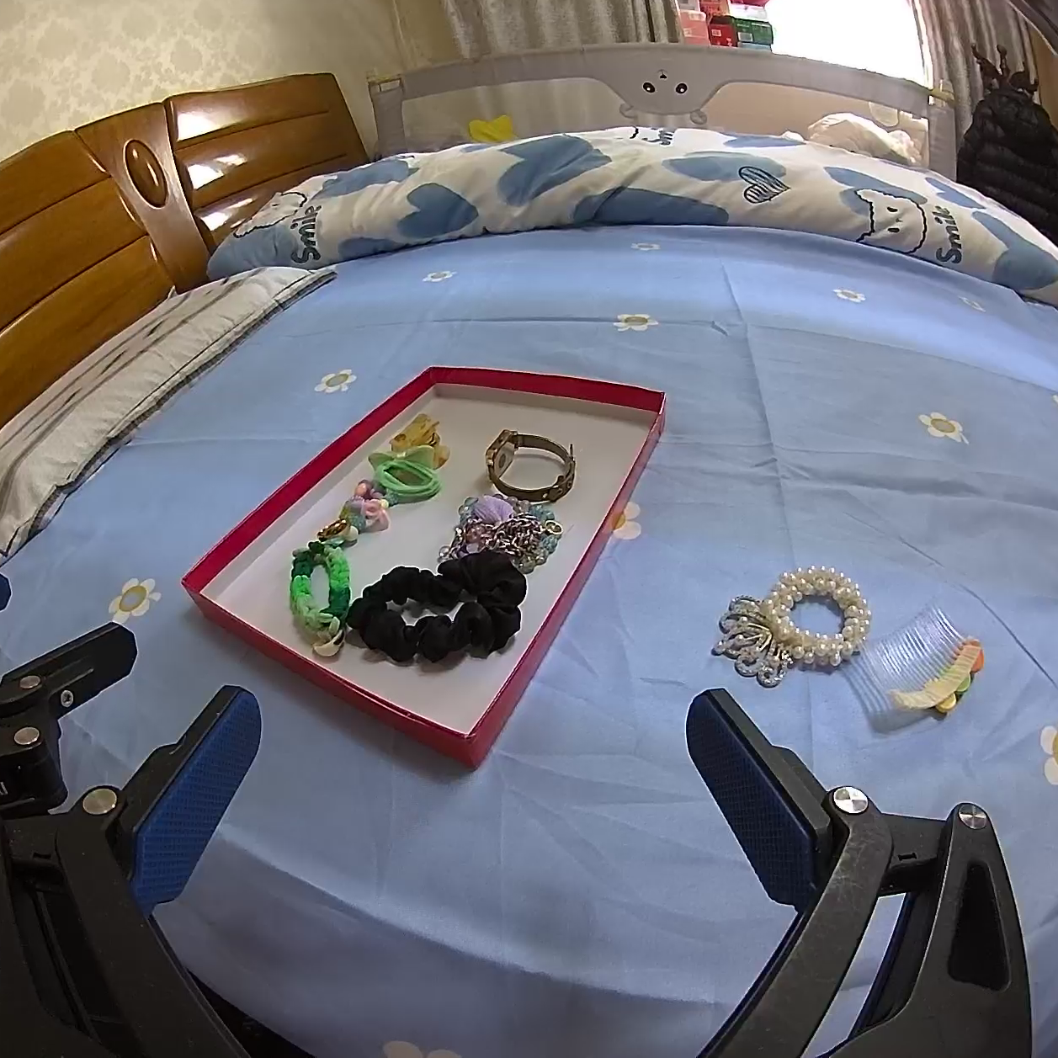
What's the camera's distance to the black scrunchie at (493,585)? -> 0.250m
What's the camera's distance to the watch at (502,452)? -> 0.344m
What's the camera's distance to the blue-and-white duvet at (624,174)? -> 0.708m
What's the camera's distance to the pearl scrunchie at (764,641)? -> 0.215m
